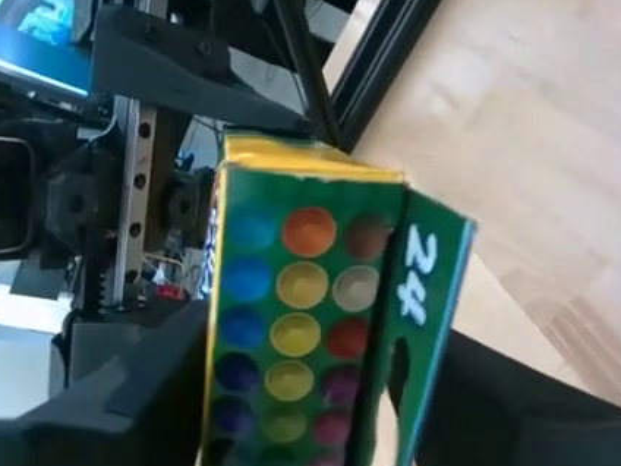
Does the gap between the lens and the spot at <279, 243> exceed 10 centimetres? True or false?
false
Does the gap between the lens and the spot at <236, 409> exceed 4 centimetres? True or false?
true
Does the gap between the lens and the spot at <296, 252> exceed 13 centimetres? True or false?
false
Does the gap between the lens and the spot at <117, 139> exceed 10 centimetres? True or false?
true
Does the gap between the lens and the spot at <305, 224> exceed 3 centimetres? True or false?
true
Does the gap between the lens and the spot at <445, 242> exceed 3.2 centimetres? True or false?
true
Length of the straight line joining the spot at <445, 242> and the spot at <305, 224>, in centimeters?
2 centimetres
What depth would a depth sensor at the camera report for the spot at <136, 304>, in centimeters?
20 centimetres
